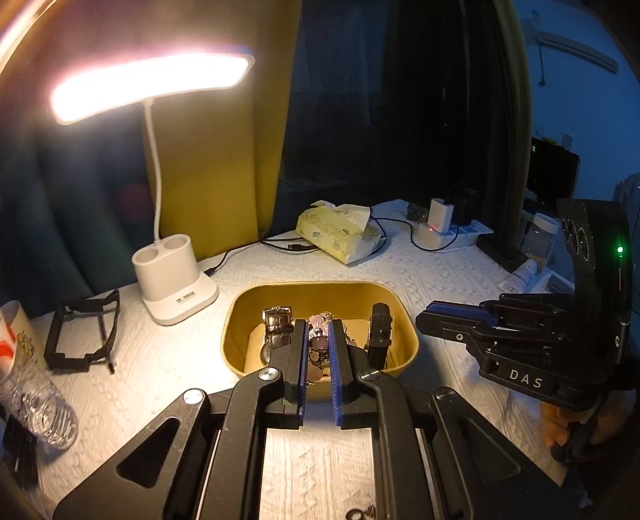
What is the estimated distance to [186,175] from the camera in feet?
1.00

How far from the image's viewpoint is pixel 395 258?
41.1 centimetres

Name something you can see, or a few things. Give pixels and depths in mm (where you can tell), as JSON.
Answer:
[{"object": "black-strapped watch", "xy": [378, 332], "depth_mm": 175}, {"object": "yellow tray", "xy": [320, 288], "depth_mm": 260}, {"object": "power strip", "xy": [448, 232], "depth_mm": 441}, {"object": "tissue pack", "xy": [340, 234], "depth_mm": 368}, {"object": "lit white desk lamp", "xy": [176, 280], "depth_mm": 294}, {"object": "pink bead bracelet", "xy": [318, 348]}]

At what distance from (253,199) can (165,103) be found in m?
0.22

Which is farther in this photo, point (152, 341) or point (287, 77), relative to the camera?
point (287, 77)

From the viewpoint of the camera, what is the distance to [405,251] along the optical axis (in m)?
0.43

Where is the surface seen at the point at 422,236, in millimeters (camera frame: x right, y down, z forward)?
(212, -51, 467)

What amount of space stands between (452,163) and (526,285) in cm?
73.7

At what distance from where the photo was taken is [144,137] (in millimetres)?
252

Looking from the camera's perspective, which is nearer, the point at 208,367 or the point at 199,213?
the point at 208,367

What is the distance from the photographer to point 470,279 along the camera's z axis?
0.35 m

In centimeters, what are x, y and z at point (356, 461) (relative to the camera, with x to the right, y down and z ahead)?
(3.0, 15.8, 14.5)

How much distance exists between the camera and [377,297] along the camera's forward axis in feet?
0.85

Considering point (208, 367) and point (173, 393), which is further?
point (208, 367)

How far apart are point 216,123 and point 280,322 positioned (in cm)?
27.8

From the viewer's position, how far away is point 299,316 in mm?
273

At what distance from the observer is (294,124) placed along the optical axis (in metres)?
0.44

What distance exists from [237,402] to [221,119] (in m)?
0.34
